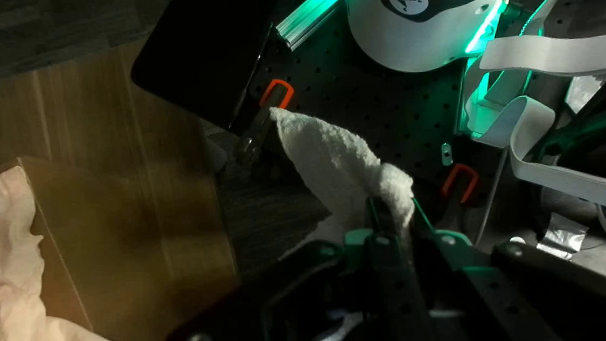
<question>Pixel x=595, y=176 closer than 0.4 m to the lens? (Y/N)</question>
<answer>Y.</answer>
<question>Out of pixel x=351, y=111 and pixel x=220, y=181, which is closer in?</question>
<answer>Pixel x=351, y=111.</answer>
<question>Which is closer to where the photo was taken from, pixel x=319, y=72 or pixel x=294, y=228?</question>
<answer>Pixel x=319, y=72.</answer>
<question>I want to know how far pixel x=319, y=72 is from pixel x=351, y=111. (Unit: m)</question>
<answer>About 0.060 m.</answer>
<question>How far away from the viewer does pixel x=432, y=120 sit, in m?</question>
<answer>About 0.445 m.</answer>
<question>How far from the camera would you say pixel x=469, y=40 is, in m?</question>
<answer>About 0.399 m.</answer>
